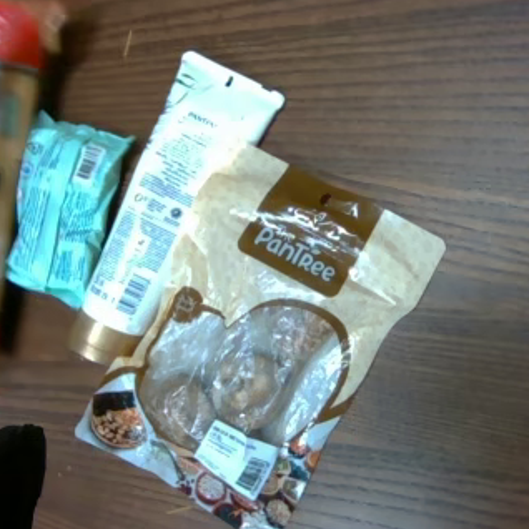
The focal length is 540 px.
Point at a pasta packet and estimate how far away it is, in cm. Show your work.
Position in the image: (301, 268)
Opposite edges: (174, 484), (338, 189)
Size in pixels = √((338 - 174)² + (484 - 189)²) = 338 px
Physical size ≈ 22.0 cm
Distance from the camera = focal length × physical size / size in pixels = 540 × 22.0 / 338 = 35.1 cm
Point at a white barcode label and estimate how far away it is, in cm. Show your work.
Position in the image: (240, 458)
Opposite edges: (201, 442), (268, 475)
Size in pixels = √((268 - 201)² + (475 - 442)²) = 75 px
Physical size ≈ 4.7 cm
Distance from the camera = focal length × physical size / size in pixels = 540 × 4.7 / 75 = 33.8 cm
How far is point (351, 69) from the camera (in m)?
0.354
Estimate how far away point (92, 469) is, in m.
0.402
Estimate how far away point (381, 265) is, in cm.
33.2
